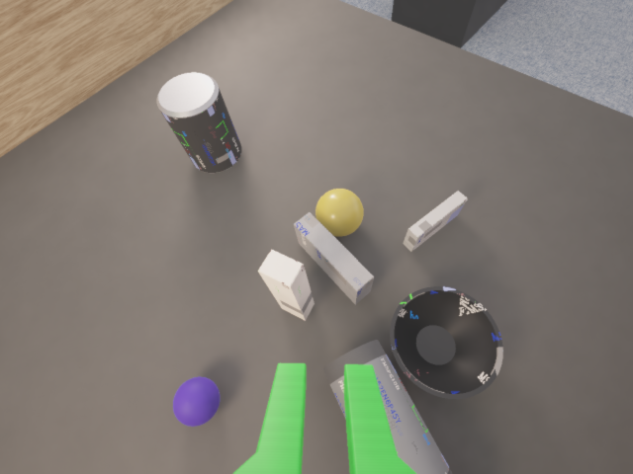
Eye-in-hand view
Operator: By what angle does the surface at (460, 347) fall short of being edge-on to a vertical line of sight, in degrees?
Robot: 44°.
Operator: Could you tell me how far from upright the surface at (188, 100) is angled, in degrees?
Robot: 90°.
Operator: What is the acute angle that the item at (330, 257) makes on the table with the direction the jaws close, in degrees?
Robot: 49°.
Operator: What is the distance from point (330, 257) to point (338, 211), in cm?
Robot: 5.4 centimeters.
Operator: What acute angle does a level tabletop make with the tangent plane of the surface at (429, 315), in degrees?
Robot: 49°.
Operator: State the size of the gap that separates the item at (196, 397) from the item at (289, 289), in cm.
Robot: 9.9 centimeters.
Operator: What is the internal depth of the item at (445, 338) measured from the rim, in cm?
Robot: 3.5 centimeters.
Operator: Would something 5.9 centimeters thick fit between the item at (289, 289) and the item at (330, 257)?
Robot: No.
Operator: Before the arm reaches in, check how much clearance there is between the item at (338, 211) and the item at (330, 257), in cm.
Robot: 0.4 centimeters.
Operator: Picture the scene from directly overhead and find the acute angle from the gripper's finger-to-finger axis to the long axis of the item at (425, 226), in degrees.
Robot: 38°.
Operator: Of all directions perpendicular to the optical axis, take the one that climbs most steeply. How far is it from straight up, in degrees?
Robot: 63°.
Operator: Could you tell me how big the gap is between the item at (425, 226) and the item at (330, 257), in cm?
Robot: 7.0 centimeters.
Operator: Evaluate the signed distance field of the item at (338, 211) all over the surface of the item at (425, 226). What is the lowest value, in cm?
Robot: 5.3 centimeters.
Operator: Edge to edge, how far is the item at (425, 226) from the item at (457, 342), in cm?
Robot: 5.6 centimeters.
